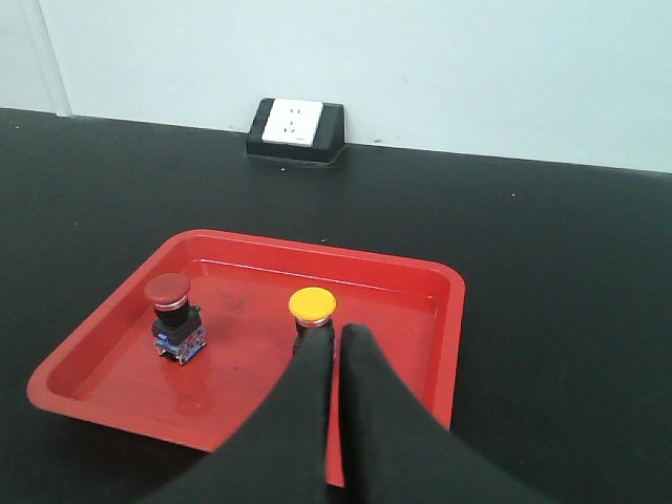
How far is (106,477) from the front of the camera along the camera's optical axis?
15.13 inches

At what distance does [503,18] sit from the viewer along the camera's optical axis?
742mm

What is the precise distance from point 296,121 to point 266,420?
2.651 feet

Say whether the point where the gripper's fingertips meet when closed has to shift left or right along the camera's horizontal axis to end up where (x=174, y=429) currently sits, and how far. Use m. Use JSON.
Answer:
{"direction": "left", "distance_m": 0.118}

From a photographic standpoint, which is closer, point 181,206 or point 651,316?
point 651,316

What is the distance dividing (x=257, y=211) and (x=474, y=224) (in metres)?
0.289

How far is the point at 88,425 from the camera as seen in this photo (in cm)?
42.1

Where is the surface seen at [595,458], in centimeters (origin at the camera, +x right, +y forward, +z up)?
(19.2, 38.9, -16.6)

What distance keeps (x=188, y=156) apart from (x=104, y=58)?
283 mm

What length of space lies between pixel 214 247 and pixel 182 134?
0.429m

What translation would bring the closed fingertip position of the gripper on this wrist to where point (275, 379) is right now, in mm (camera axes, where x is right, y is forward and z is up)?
(-54, 332, -96)

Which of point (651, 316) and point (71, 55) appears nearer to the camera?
point (651, 316)

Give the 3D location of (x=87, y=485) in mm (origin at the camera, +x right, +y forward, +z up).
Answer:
(-181, 379, -182)

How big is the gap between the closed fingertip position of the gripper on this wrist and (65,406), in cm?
36.3

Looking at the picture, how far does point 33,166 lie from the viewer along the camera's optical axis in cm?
84.6

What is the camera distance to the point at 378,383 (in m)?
0.090

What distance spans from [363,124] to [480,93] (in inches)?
7.67

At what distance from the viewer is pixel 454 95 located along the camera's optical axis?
0.817 meters

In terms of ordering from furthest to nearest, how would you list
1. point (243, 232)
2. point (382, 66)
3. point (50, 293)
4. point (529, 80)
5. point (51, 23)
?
point (51, 23) > point (382, 66) > point (529, 80) > point (243, 232) > point (50, 293)

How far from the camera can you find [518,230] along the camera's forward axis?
0.657 metres

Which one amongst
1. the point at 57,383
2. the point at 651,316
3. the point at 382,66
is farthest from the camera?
the point at 382,66

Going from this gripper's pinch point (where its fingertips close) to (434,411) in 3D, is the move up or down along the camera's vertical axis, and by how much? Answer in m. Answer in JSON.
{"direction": "down", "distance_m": 0.102}

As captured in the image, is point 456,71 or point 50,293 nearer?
point 50,293

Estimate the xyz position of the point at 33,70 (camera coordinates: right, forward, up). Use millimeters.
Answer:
(-593, 1021, 321)

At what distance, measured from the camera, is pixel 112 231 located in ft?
2.209

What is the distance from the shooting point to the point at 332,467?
0.359 meters

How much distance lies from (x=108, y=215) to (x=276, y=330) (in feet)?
1.135
